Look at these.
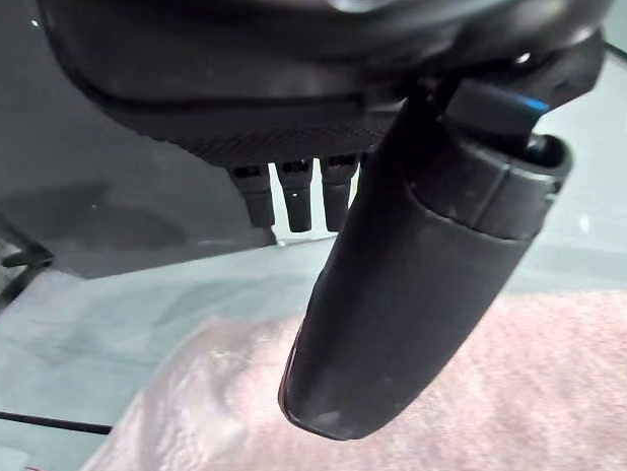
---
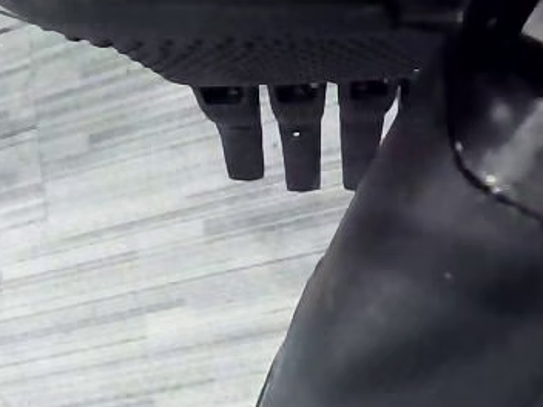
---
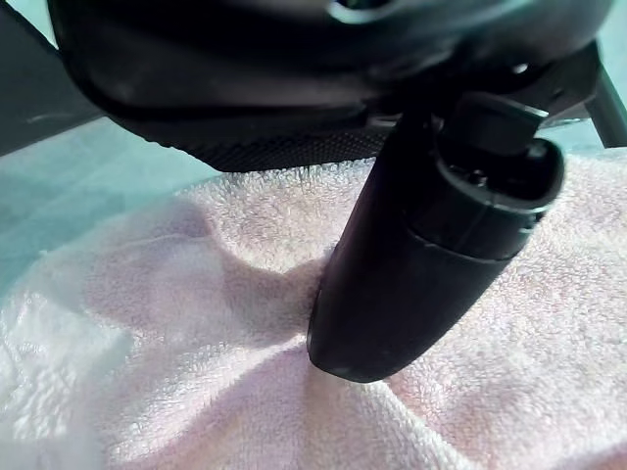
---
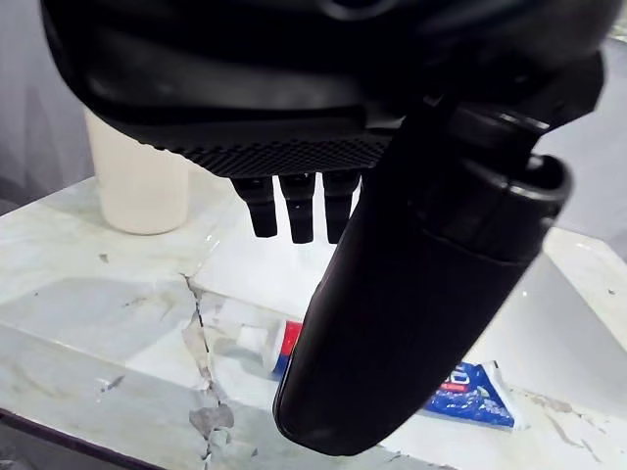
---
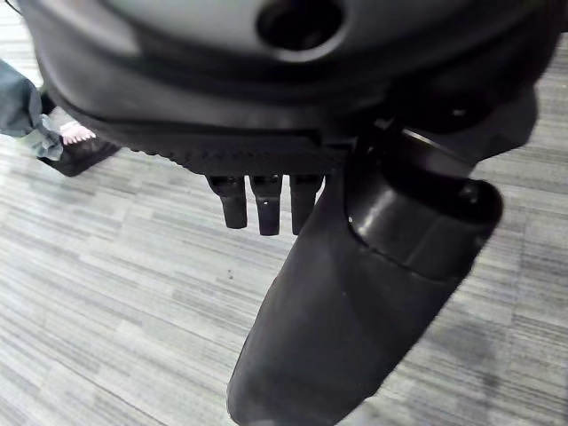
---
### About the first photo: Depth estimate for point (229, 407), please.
7.0 inches

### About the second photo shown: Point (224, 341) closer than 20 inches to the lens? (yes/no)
no

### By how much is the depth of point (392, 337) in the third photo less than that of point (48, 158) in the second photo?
28.4 inches

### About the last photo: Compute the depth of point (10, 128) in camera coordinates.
27.6 inches

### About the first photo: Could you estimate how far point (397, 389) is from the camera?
3.0 inches

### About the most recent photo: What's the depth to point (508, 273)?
22.1 inches

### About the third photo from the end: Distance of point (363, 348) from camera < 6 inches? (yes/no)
yes

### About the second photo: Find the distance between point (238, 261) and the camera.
26.5 inches

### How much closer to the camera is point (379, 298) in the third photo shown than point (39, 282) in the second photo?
27.8 inches

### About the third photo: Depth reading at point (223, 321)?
3.7 inches

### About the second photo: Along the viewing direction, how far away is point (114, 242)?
29.0 inches

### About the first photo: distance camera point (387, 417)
3.3 inches

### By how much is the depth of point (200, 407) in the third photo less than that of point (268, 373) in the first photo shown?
3.7 inches

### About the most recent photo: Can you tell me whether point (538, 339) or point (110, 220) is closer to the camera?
point (538, 339)

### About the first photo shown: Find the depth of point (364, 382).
3.0 inches

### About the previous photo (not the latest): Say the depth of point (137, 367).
8.1 inches

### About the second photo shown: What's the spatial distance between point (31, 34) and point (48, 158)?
8.5 inches

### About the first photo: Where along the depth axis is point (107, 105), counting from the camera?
2.3 inches

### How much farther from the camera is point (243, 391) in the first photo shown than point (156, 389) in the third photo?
3.6 inches

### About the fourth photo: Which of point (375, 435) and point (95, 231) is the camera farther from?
point (95, 231)

